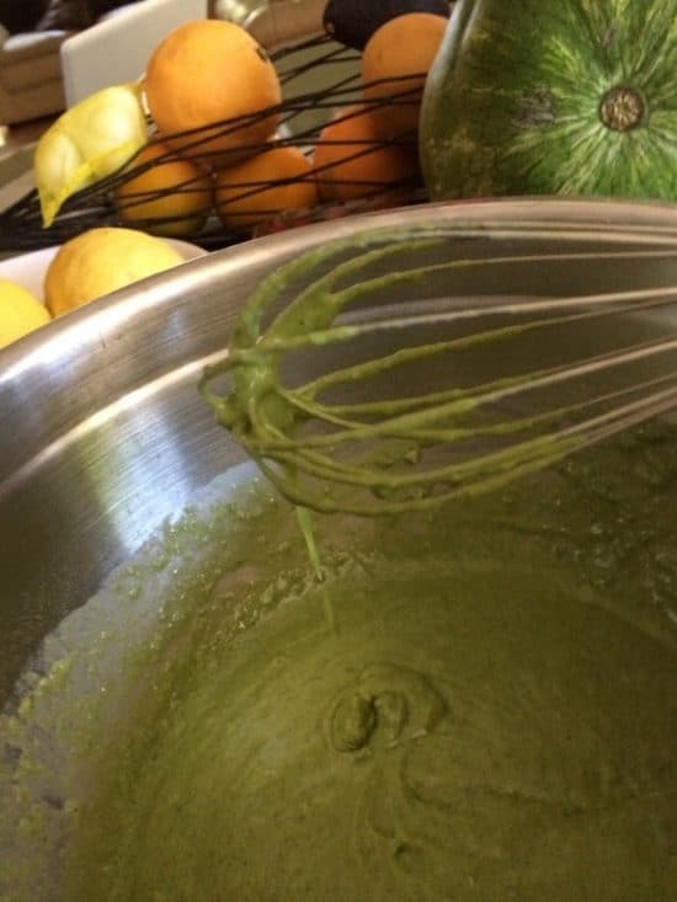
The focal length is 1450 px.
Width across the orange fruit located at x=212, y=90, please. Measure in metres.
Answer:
around 0.081 metres
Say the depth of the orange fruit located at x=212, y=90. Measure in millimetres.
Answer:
around 799 millimetres
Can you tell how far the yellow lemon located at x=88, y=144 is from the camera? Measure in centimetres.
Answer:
around 81.1 centimetres
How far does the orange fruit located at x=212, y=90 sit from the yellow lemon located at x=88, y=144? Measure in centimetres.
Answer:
around 7.7 centimetres
